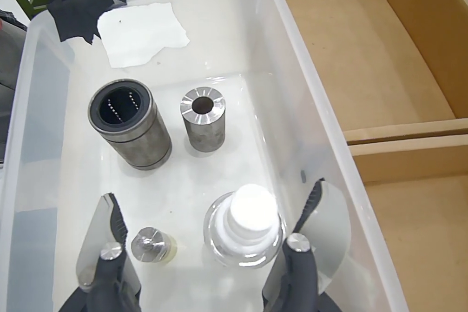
> Give me the width of the smaller steel bushing, please. In cm, please.
3.5 centimetres
> Distance between the small metal stud at (152, 244) and the smaller steel bushing at (202, 120) please
In cm, please.
10.6 centimetres
> Range to the bin (cm)?
14.4 centimetres
> how long is the thing, the smaller steel bushing
In cm, please.
6.2 centimetres
